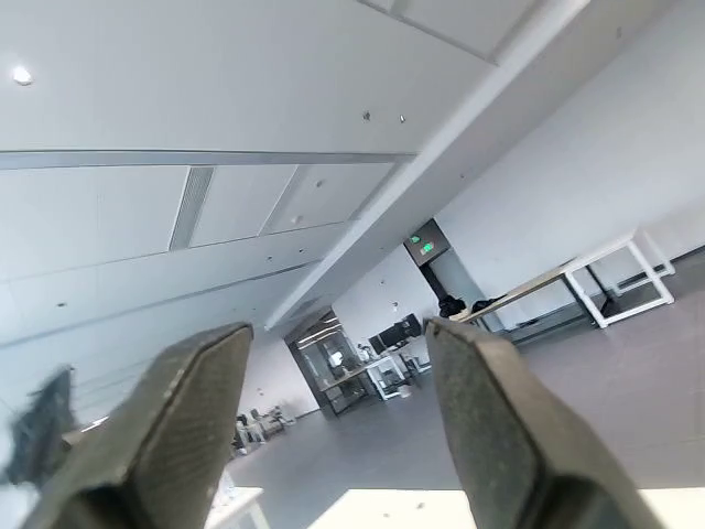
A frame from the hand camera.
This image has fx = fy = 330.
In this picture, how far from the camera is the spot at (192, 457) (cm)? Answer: Around 6.1 centimeters
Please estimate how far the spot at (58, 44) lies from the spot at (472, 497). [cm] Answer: Around 171.3 centimeters
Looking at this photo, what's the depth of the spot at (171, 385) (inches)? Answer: Around 2.4 inches
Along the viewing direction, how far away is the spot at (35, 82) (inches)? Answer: Around 46.4 inches
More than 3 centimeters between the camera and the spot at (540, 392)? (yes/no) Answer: Yes
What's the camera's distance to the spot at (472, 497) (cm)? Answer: Around 7.2 centimeters
